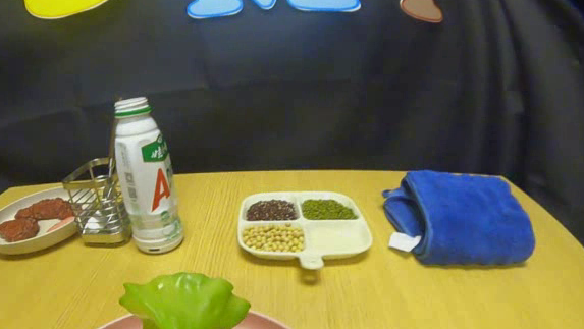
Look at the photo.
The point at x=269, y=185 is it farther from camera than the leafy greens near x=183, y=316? yes
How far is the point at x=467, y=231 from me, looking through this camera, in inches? 13.5
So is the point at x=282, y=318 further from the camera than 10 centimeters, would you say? yes
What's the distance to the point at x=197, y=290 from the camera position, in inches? 5.6
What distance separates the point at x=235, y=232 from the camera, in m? 0.408
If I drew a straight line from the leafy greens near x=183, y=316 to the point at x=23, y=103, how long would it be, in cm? 81.6
